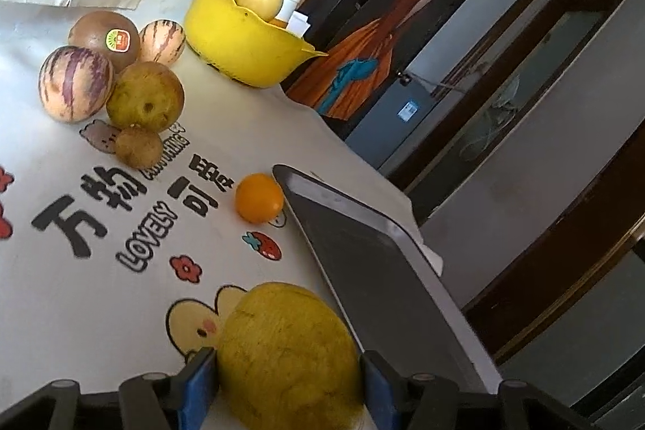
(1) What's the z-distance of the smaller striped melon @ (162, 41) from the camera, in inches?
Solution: The camera is 13.8 in from the smaller striped melon @ (162, 41).
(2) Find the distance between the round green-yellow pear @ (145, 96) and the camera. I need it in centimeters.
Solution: About 23.0 cm.
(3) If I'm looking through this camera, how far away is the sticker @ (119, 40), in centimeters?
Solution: The camera is 27.4 cm from the sticker @ (119, 40).
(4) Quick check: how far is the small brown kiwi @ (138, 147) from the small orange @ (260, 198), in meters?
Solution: Looks like 0.087 m.
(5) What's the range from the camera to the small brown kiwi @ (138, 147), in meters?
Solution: Looks like 0.225 m.
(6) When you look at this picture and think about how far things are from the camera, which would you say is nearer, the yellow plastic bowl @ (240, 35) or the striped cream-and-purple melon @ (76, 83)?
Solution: The striped cream-and-purple melon.
